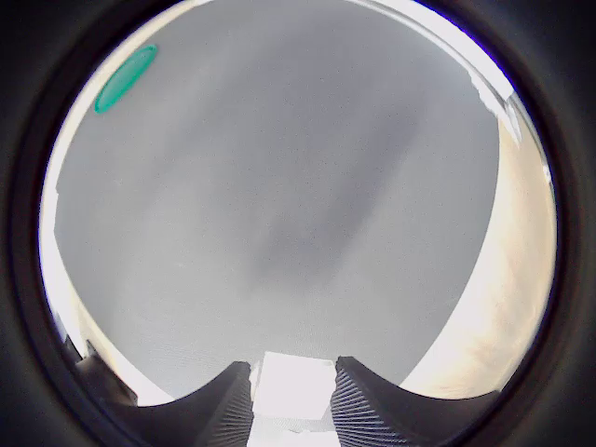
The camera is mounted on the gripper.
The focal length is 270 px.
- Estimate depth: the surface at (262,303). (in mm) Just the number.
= 124
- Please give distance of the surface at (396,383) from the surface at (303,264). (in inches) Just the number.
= 4.1
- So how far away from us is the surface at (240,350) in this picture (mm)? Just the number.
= 123
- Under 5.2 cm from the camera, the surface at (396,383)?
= no
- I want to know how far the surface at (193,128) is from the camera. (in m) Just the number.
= 0.122
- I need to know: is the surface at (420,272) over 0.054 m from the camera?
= yes
